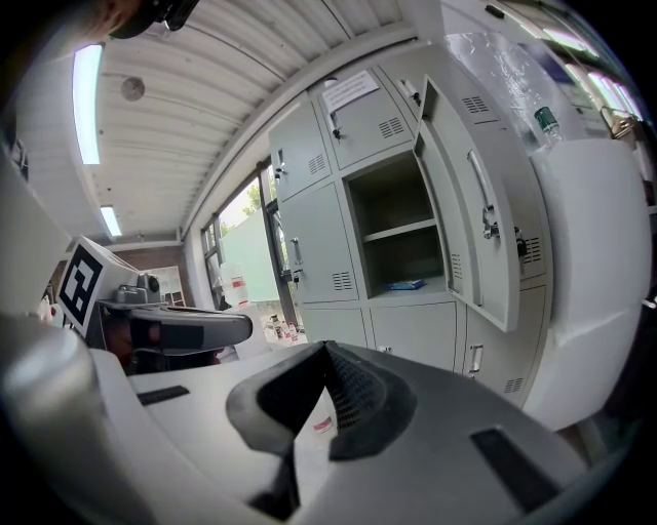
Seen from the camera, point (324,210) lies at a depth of 52.9 cm.
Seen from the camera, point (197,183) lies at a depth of 195.7 cm.
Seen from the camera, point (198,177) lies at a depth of 186.0 cm.
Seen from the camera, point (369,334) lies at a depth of 49.7 cm.
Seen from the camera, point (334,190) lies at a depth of 50.1 cm.
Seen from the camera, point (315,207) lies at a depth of 54.6 cm.
